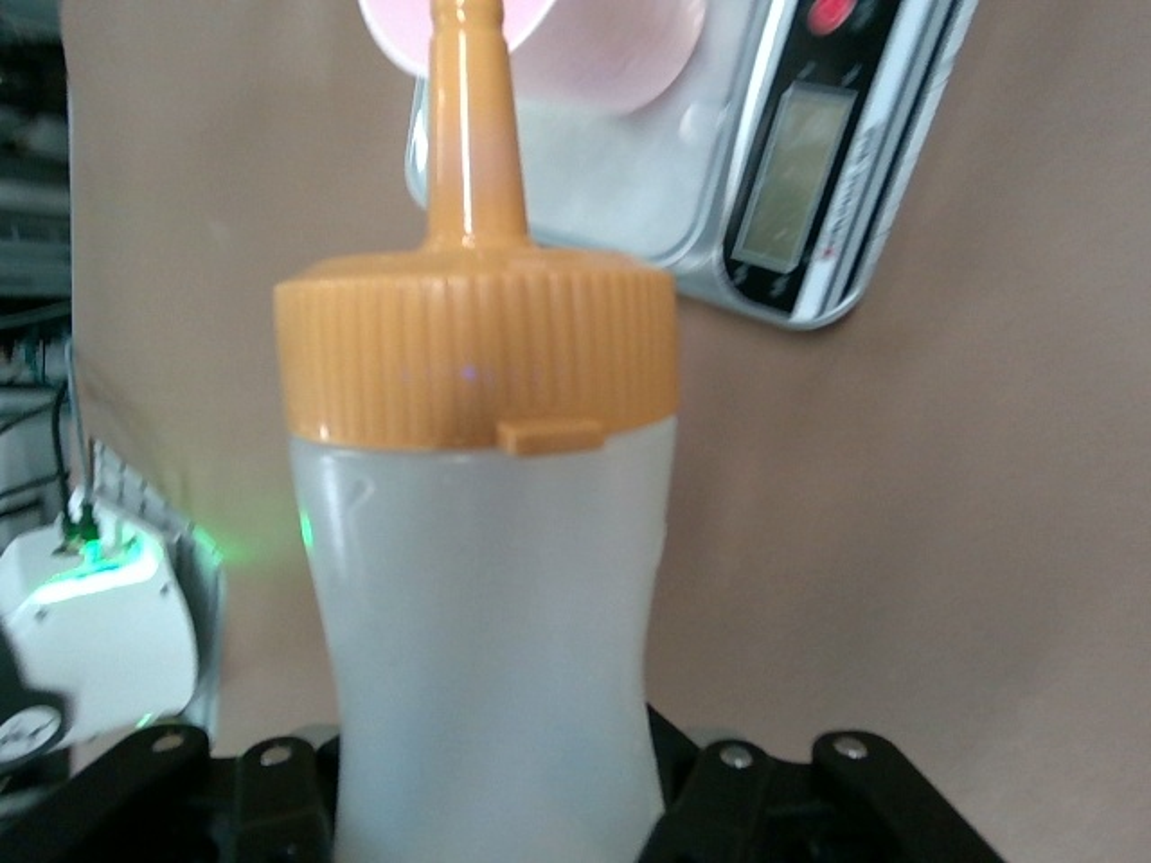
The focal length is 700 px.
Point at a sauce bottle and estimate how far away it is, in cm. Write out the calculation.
Location: (481, 594)
Opposite edges: (288, 431), (675, 431)
Size in the image = 675 - 288 = 387 px
True size ≈ 4.9 cm
Distance = focal length * true size / size in the image = 700 * 4.9 / 387 = 8.9 cm
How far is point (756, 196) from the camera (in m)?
0.234
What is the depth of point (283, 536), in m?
0.470
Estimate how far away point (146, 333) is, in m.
0.544
